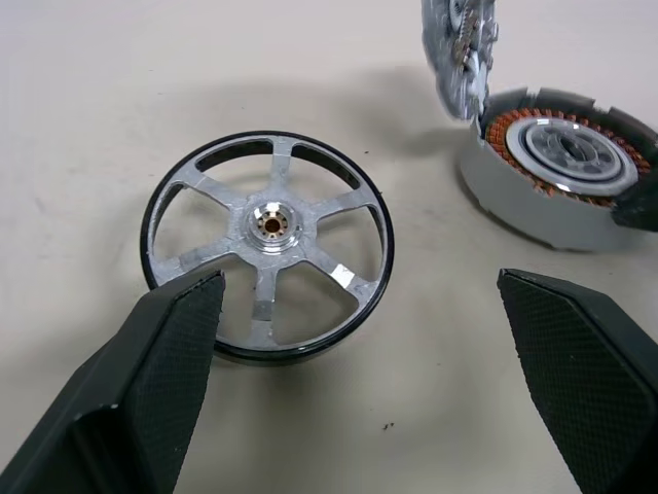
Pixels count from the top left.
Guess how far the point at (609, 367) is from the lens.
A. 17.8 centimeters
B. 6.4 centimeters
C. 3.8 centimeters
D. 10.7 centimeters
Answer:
B.
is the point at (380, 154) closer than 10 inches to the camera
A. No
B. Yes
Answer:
B.
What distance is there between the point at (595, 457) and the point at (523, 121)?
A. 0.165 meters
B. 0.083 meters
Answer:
A.
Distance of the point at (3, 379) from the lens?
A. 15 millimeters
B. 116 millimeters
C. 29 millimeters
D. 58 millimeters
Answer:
B.
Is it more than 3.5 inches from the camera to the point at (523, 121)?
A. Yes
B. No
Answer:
A.
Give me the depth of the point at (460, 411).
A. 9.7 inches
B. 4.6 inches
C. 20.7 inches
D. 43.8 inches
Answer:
B.
